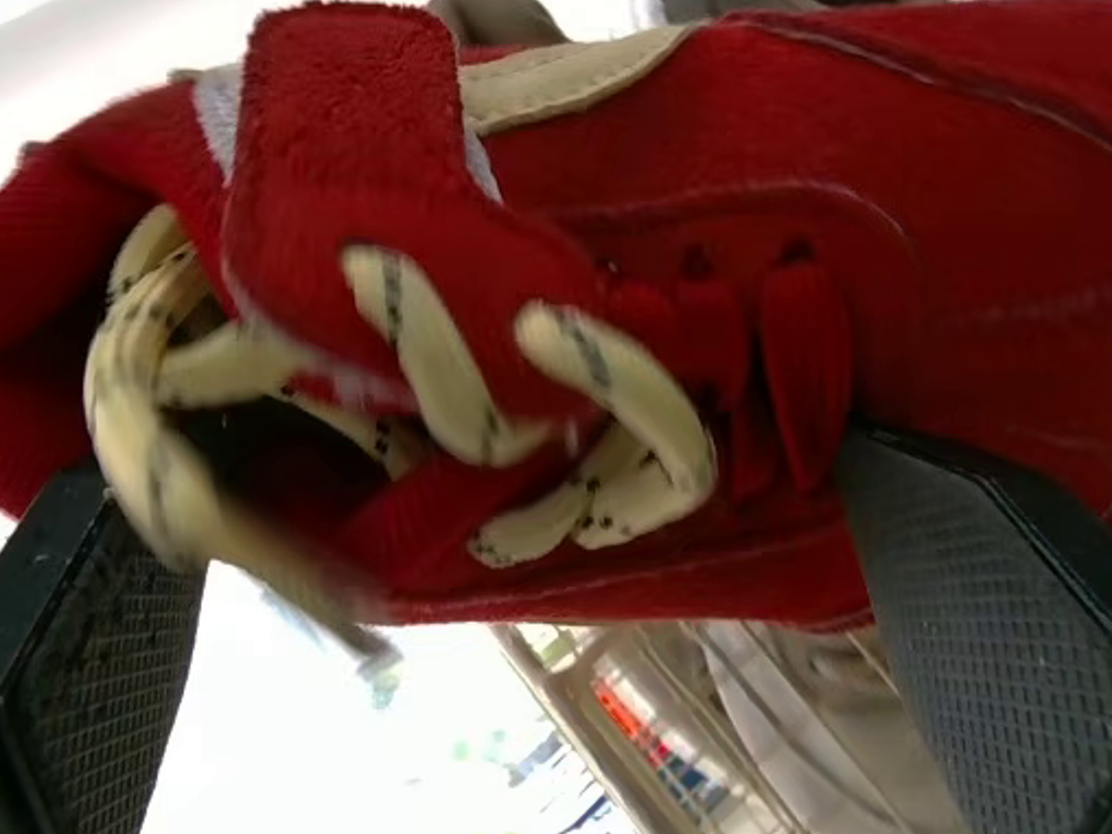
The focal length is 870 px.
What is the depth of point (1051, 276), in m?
0.091
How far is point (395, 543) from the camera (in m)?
0.074
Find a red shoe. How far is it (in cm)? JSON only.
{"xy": [740, 233], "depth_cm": 9.0}
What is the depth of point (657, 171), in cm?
9.2
